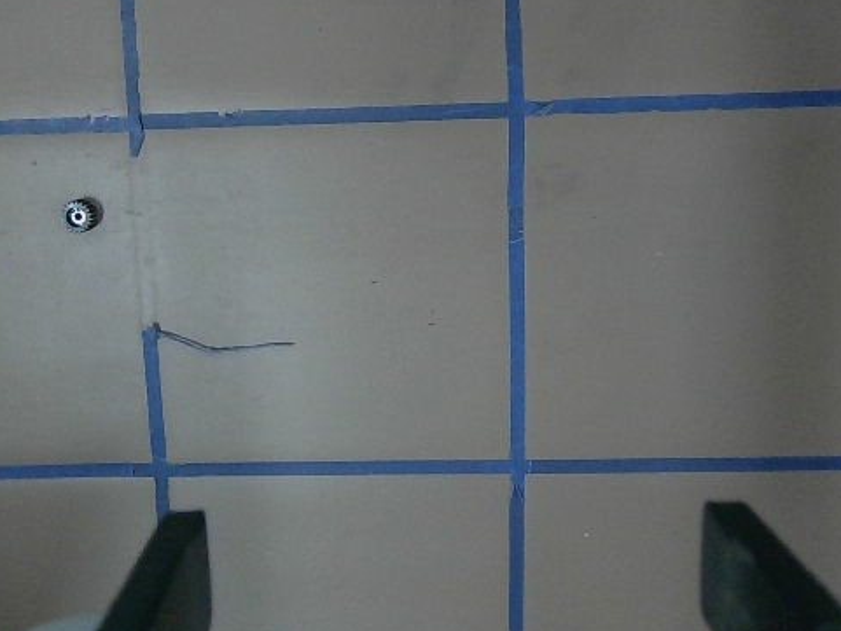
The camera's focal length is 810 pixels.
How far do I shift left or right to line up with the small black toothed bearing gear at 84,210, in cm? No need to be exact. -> Looks like 21 cm to the left.
